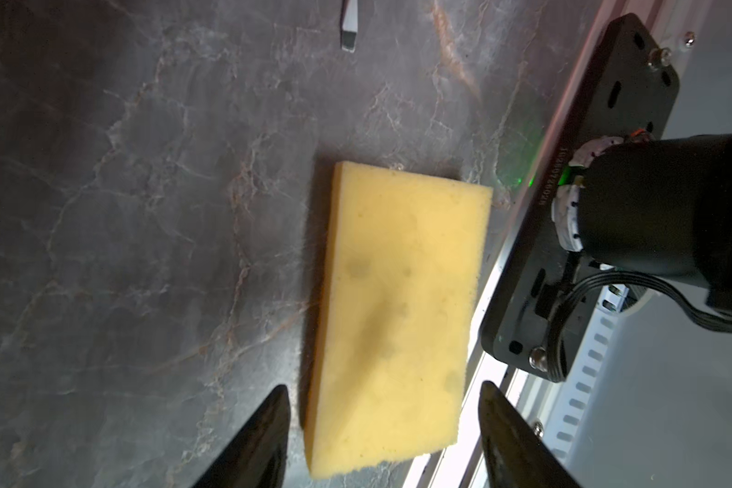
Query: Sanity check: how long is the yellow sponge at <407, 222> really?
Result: 11.2 centimeters.
